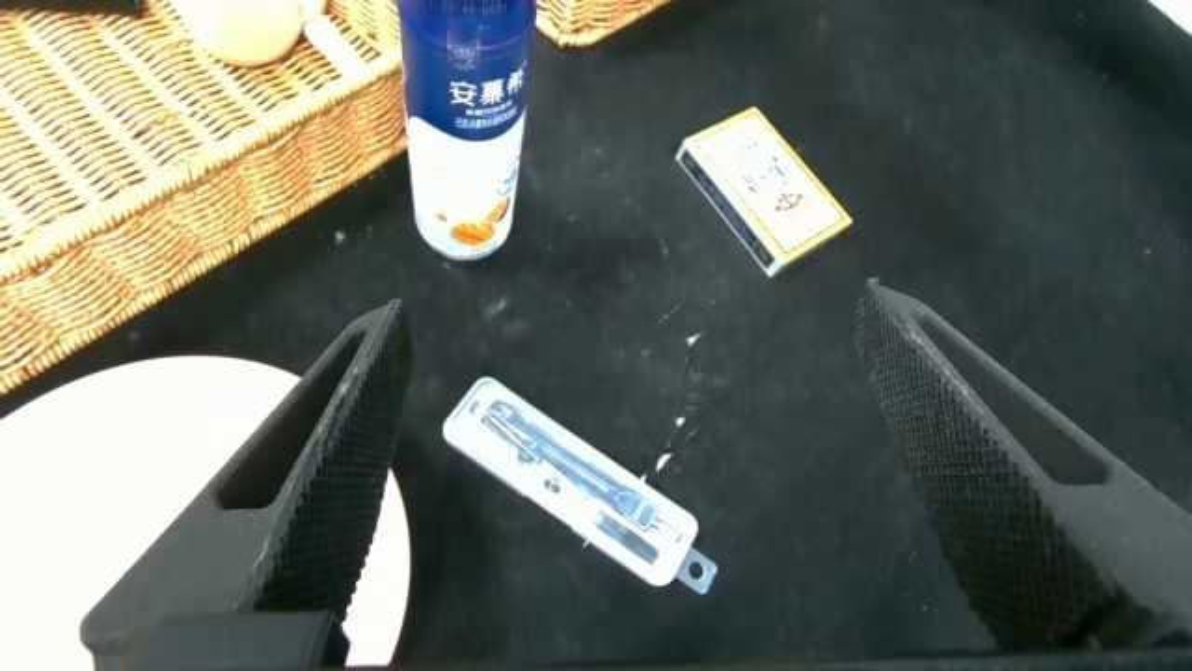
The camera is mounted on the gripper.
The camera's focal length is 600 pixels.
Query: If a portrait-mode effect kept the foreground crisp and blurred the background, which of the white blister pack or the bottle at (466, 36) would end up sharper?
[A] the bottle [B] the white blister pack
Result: A
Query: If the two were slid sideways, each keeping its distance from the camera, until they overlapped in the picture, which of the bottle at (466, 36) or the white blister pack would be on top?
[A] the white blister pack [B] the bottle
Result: B
